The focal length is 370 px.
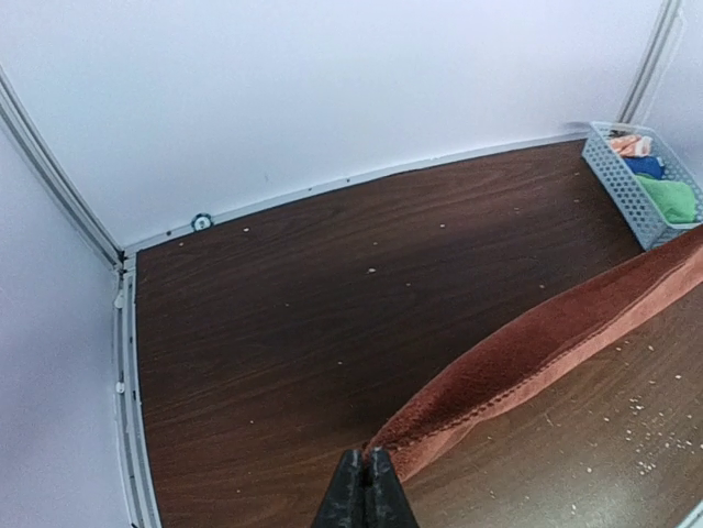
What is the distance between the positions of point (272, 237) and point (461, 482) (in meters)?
0.433

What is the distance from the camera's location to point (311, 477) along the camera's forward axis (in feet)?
1.215

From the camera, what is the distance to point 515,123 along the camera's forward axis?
2.178 ft

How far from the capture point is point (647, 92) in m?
0.646

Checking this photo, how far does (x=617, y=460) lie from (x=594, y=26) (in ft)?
2.432

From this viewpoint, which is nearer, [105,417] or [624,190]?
[105,417]

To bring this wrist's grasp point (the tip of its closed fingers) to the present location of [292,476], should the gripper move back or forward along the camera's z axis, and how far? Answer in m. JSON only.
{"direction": "forward", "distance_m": 0.278}

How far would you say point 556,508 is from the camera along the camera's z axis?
33.2 cm

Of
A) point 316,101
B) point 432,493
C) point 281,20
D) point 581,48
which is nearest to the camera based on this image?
point 432,493

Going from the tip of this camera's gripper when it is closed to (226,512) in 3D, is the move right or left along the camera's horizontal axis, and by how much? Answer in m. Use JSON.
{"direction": "left", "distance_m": 0.154}

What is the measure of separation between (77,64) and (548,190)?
77.3 cm

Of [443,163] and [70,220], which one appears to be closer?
[70,220]

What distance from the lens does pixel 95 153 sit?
16.78 inches

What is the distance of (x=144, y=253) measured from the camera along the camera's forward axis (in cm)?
55.3

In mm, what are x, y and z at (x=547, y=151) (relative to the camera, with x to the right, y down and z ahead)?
(393, -260, 681)

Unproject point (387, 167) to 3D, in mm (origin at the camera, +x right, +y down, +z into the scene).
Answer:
(48, -195, 652)

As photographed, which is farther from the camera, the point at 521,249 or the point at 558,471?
the point at 521,249

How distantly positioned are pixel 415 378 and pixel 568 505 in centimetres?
25.3

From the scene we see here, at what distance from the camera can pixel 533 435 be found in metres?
0.385

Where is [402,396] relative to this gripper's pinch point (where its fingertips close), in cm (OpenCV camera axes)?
(4.9, 9.1, 32.9)

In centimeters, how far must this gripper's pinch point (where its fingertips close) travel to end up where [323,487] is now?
32.9

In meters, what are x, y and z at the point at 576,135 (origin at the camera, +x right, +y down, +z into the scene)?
(0.505, -0.326, 0.724)

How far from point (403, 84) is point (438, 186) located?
185 millimetres

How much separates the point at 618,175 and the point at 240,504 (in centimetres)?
79.4

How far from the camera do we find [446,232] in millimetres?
559

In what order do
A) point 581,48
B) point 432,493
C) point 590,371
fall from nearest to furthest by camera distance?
point 432,493 < point 590,371 < point 581,48

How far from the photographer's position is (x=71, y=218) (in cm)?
45.4
